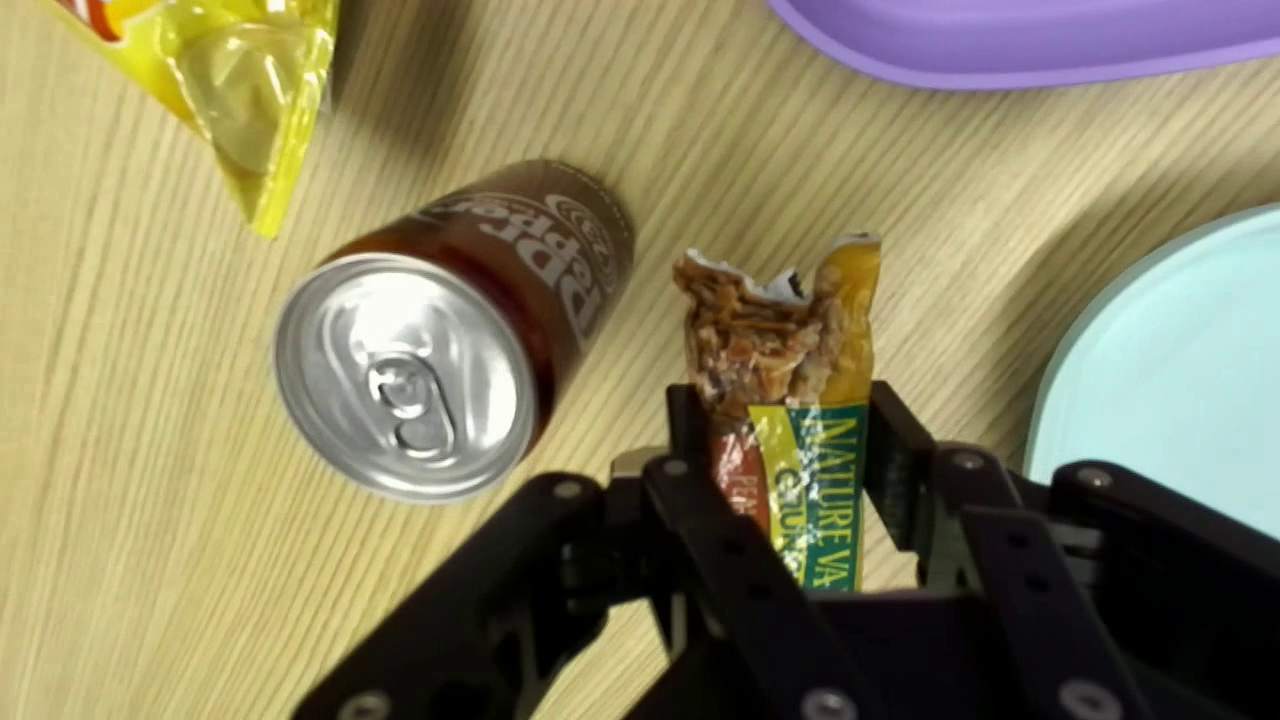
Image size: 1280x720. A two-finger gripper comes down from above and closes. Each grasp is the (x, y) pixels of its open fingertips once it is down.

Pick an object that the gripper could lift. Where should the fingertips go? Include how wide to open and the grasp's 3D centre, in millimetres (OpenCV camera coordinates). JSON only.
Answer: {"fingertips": [[338, 204], [577, 446]], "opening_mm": 78, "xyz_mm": [-43, -5, 170]}

